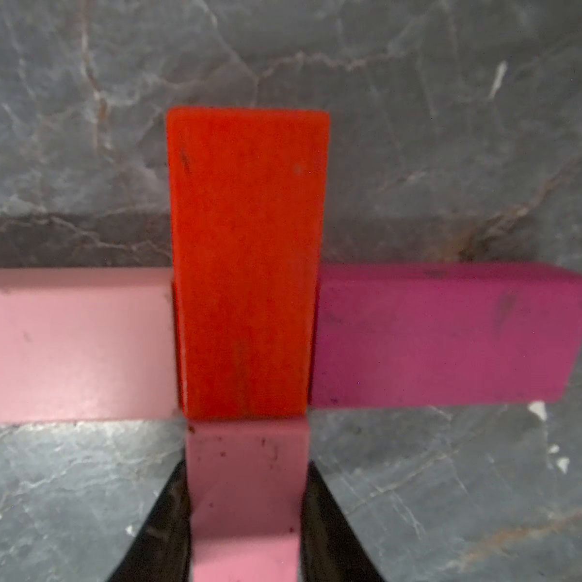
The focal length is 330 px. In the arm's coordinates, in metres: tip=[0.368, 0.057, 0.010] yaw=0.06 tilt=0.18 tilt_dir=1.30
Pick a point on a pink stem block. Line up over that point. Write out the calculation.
Pink stem block: pixel (248, 504)
Where the gripper would land: (252, 478)
Offset right in the image ≈ -0.003 m
Offset up in the image ≈ 0.008 m (measured parallel to the ground, though from here the point appears below the landing spot)
Image right, in the arm's axes = (cos(yaw), sin(yaw)) = (cos(0.06), sin(0.06)) = (0.998, 0.060)
Image up, in the arm's axes = (-sin(yaw), cos(yaw)) = (-0.060, 0.998)
Move = offset right × image right + offset up × image up = -0.003 × (0.998, 0.060) + 0.008 × (-0.060, 0.998) = (-0.003, 0.008) m
Goal = tip + move = (0.368, 0.057) + (-0.003, 0.008) = (0.365, 0.065) m
Length of the move = √((-0.003)² + 0.008²) = 0.009 m
Lined up before the move (within 0.02 m)? 0.009 < 0.02, so yes
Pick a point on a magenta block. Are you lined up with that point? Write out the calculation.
Magenta block: pixel (446, 333)
Where the gripper would land: (252, 478)
Offset right in the image ≈ 0.040 m
Offset up in the image ≈ 0.049 m
Image right, in the arm's axes = (cos(yaw), sin(yaw)) = (cos(0.06), sin(0.06)) = (0.998, 0.060)
Image up, in the arm's axes = (-sin(yaw), cos(yaw)) = (-0.060, 0.998)
Move = offset right × image right + offset up × image up = 0.040 × (0.998, 0.060) + 0.049 × (-0.060, 0.998) = (0.037, 0.051) m
Goal = tip + move = (0.368, 0.057) + (0.037, 0.051) = (0.405, 0.108) m
Length of the move = √(0.037² + 0.051²) = 0.063 m
Lined up (within 0.02 m)? 0.063 ≥ 0.02, so no
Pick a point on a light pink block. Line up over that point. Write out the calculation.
Light pink block: pixel (19, 347)
Where the gripper would land: (252, 478)
Offset right in the image ≈ -0.047 m
Offset up in the image ≈ 0.048 m
Image right, in the arm's axes = (cos(yaw), sin(yaw)) = (cos(0.06), sin(0.06)) = (0.998, 0.060)
Image up, in the arm's axes = (-sin(yaw), cos(yaw)) = (-0.060, 0.998)
Move = offset right × image right + offset up × image up = -0.047 × (0.998, 0.060) + 0.048 × (-0.060, 0.998) = (-0.050, 0.045) m
Goal = tip + move = (0.368, 0.057) + (-0.050, 0.045) = (0.318, 0.102) m
Length of the move = √((-0.050)² + 0.045²) = 0.067 m
Lined up before the move (within 0.02 m)? 0.067 ≥ 0.02, so no
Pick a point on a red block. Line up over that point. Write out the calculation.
Red block: pixel (248, 263)
Where the gripper would land: (252, 478)
Offset right in the image ≈ -0.002 m
Offset up in the image ≈ 0.063 m
Image right, in the arm's axes = (cos(yaw), sin(yaw)) = (cos(0.06), sin(0.06)) = (0.998, 0.060)
Image up, in the arm's axes = (-sin(yaw), cos(yaw)) = (-0.060, 0.998)
Move = offset right × image right + offset up × image up = -0.002 × (0.998, 0.060) + 0.063 × (-0.060, 0.998) = (-0.006, 0.063) m
Goal = tip + move = (0.368, 0.057) + (-0.006, 0.063) = (0.362, 0.120) m
Length of the move = √((-0.006)² + 0.063²) = 0.063 m
Lined up before the move (within 0.02 m)? 0.063 ≥ 0.02, so no
